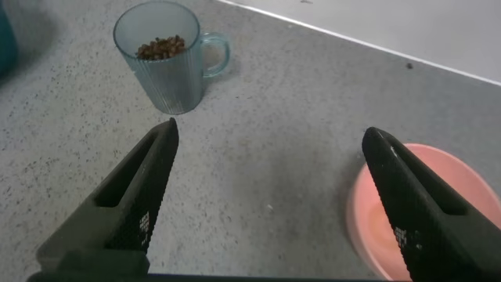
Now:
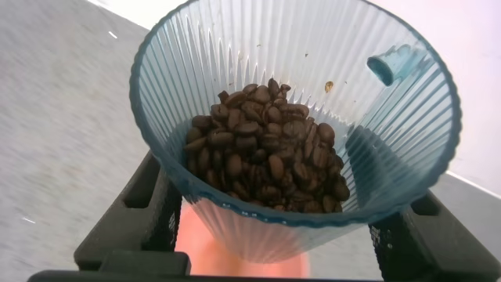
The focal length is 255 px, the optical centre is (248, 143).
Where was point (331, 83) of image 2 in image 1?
out of view
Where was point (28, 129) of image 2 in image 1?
[210, 112]
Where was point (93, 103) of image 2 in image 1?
[252, 87]
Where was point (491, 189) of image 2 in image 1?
out of view
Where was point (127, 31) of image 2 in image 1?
[266, 24]
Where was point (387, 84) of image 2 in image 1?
out of view
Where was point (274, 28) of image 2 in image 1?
out of view
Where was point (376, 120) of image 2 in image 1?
out of view
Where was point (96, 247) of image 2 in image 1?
on the gripper
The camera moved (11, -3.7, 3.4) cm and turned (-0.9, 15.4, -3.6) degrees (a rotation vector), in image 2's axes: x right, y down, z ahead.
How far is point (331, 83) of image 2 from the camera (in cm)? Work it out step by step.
Same point in image 1: out of view, so can't triangulate
Depth by eye ≈ 12.7 cm
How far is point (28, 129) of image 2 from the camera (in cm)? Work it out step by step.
Same point in image 1: (210, 112)
Lens distortion: small
Corrected for the turn = (210, 112) rotated by (0.9, -15.4, 3.6) degrees = (137, 100)
Shift in x = 137 - 28 = 109 px
Pixels from centre = 137 - 248 = -111 px
Depth = (focal length * move right - pixels from centre * move ahead) / shift = (255 * 11 - (-111) * 3.4) / 109 = (2805 - (-377.4)) / 109 = 3182.4 / 109 = 29.2 cm
